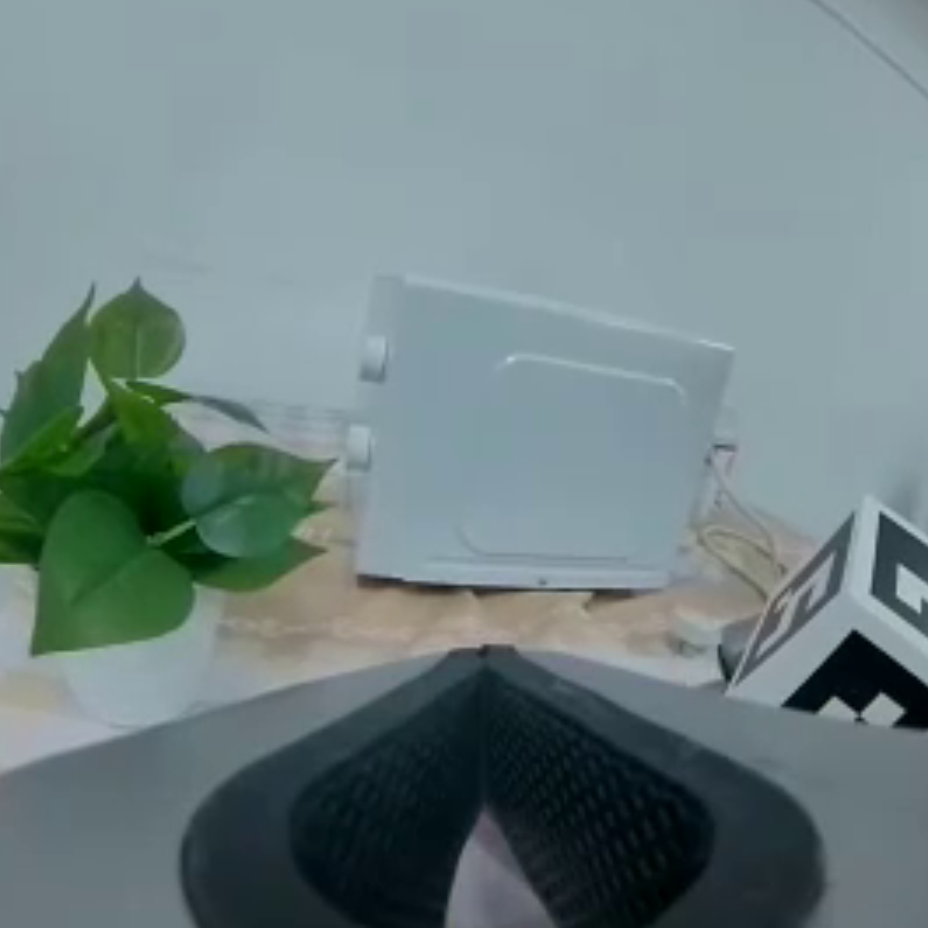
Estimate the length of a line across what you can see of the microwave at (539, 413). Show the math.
Real span: about 23.9 cm
Edges: (517, 587), (554, 305)
Apparent span = sqrt((554 - 517)^2 + (587 - 305)^2) = 284 px
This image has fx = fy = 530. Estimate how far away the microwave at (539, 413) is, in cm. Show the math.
Depth = focal length * real span / apparent span = 530 * 23.9 / 284 = 44.6 cm
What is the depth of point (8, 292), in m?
0.818
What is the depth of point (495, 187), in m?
1.063
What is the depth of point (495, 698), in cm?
9.7
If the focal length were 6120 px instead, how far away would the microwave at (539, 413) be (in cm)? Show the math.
Depth = focal length * real span / apparent span = 6120 * 23.9 / 284 = 515.0 cm
